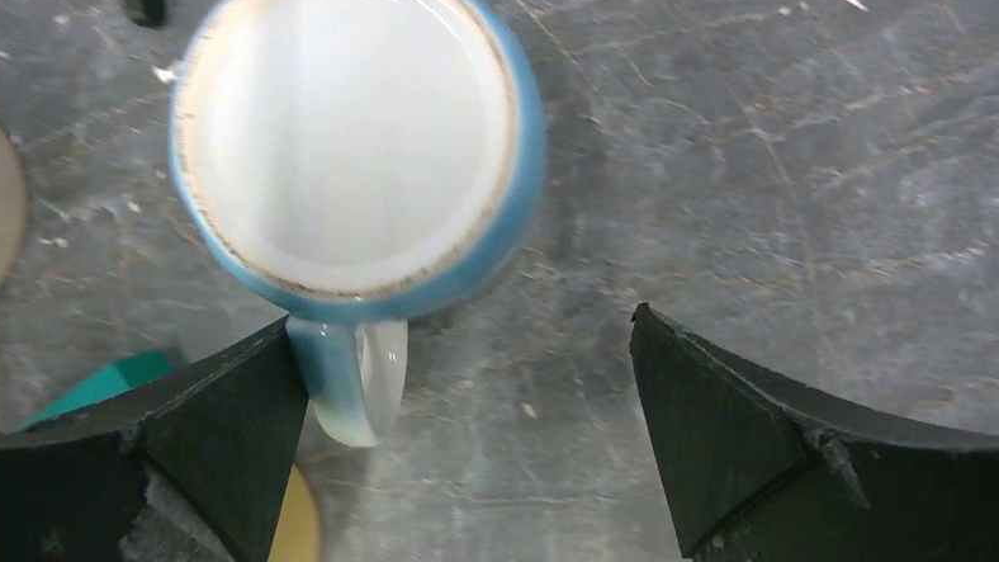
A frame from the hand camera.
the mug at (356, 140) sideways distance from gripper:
left: 0.02 meters
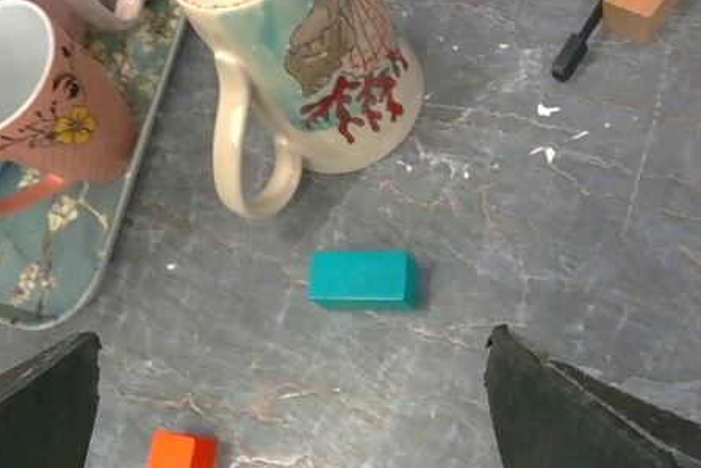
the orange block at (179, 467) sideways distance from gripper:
left: 0.06 meters
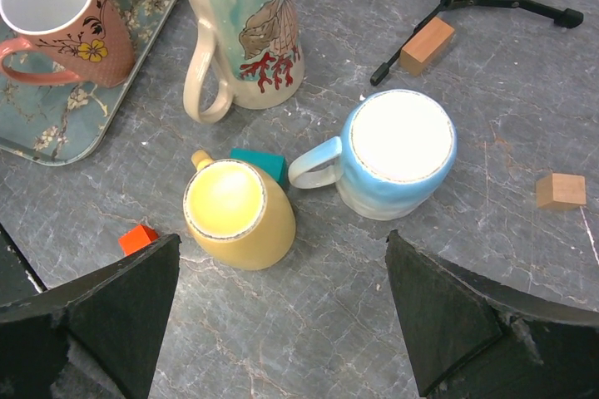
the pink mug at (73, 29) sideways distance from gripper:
left: 0.17 meters
